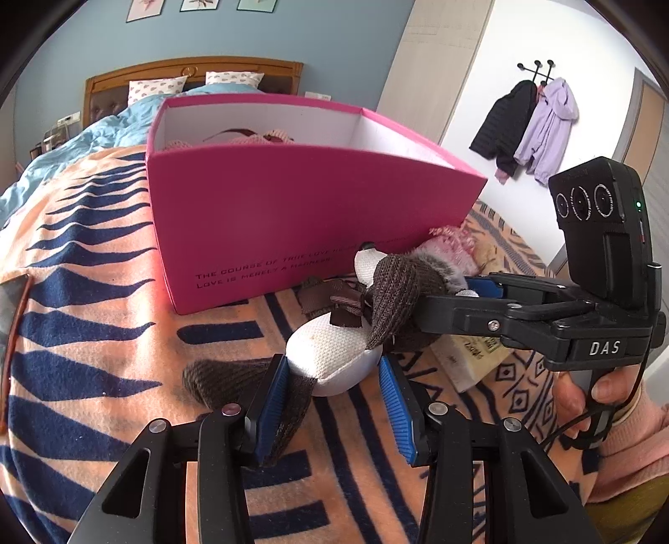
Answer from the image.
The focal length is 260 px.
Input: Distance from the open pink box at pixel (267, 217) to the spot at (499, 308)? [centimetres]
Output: 12.2
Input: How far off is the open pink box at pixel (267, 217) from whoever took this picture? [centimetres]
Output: 13.0
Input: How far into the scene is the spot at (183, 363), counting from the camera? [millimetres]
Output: 124
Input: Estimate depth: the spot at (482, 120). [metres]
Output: 1.247
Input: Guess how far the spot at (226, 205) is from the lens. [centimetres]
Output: 11.1
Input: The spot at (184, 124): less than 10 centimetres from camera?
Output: no
